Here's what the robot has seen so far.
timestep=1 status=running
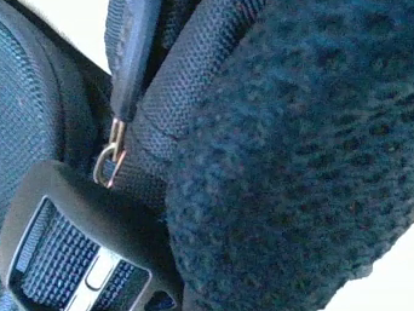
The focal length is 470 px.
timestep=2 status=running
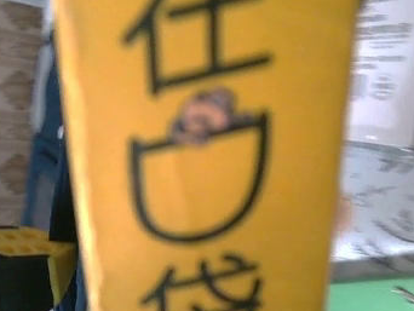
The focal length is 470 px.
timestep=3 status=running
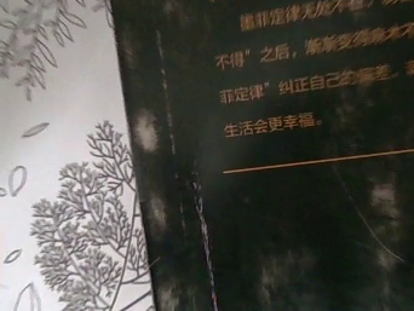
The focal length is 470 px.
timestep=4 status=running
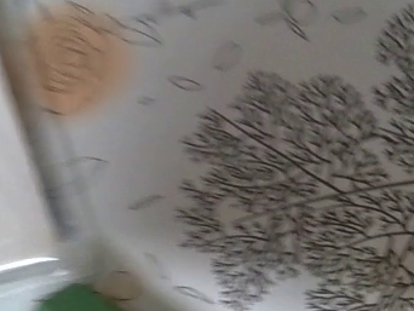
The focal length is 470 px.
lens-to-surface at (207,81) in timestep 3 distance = 10.3 cm
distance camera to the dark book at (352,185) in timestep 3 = 9.9 cm
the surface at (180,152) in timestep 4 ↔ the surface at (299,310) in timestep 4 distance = 4.8 cm
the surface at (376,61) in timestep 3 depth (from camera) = 9.6 cm
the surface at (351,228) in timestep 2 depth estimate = 26.6 cm
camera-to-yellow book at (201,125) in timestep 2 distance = 4.5 cm
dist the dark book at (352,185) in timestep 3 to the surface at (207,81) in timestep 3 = 3.8 cm
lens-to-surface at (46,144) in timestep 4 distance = 12.9 cm
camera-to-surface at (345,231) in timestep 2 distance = 26.9 cm
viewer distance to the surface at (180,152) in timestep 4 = 12.0 cm
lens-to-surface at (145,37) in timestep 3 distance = 10.7 cm
